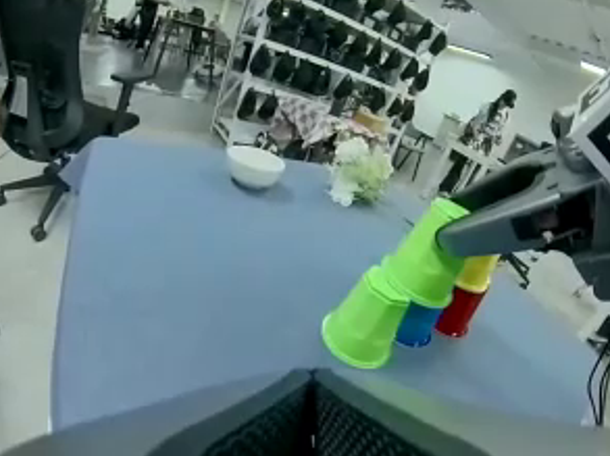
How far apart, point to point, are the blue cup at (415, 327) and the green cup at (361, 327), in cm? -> 8.1
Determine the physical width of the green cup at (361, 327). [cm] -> 5.9
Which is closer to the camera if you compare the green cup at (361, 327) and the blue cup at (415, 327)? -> green cup
